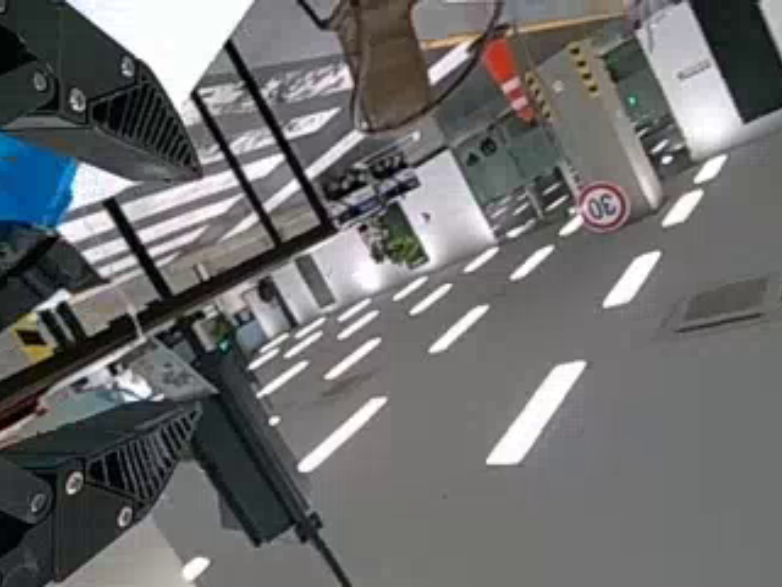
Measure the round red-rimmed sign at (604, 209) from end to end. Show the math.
Actual size ≈ 43.8 cm
Edges: (604, 182), (604, 231)
Size in pixels = 231 − 182 = 49 px
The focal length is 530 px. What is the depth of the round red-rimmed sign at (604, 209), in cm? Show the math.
Depth = focal length × actual size ÷ size in pixels = 530 × 43.8 ÷ 49 = 473.8 cm
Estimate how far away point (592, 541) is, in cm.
244.3
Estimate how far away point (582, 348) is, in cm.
441.8
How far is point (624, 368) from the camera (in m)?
3.763
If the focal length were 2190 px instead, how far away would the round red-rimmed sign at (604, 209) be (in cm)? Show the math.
Depth = focal length × actual size ÷ size in pixels = 2190 × 43.8 ÷ 49 = 1957.6 cm
